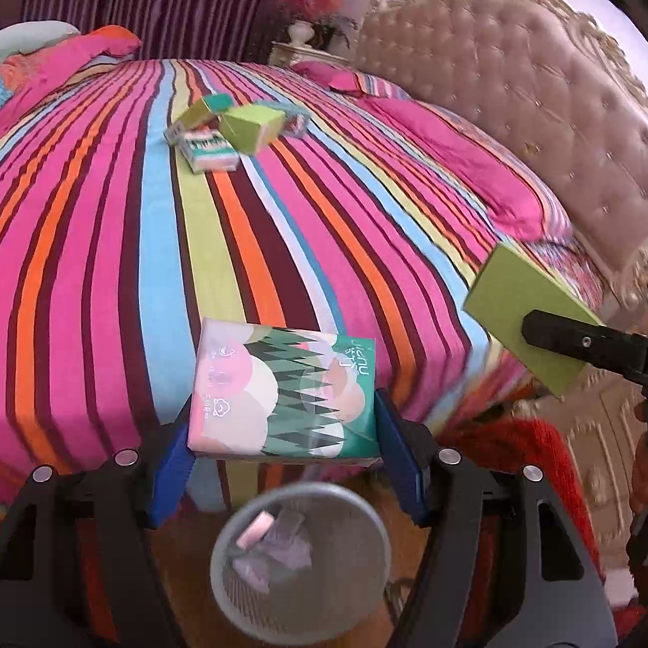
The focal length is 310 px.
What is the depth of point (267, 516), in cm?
46.2
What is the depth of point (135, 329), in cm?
17.4
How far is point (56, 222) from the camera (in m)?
0.203
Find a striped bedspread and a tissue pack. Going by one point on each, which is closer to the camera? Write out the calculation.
Striped bedspread: at (88, 249), depth ≈ 19.5 cm
Tissue pack: at (283, 394), depth ≈ 10.2 cm
Depths: 10.2 < 19.5
Answer: tissue pack
